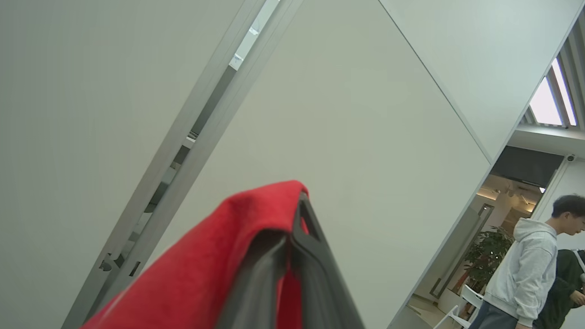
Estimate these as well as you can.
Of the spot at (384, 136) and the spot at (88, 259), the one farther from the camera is the spot at (384, 136).
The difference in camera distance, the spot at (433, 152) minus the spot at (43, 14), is 54 cm.
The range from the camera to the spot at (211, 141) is 53 cm.
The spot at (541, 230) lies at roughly 176 cm from the camera.
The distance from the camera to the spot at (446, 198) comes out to 101 cm.
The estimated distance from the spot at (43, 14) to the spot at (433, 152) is 97 cm.
